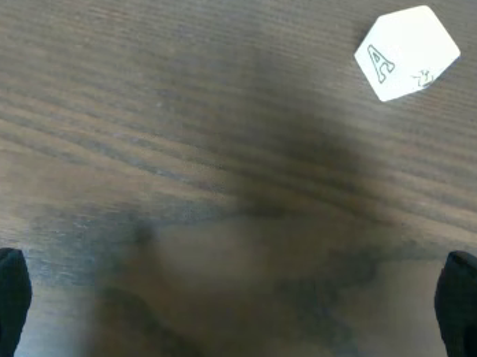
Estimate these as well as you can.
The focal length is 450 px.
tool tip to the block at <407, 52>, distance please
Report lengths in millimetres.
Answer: Around 142mm to the block at <407, 52>.
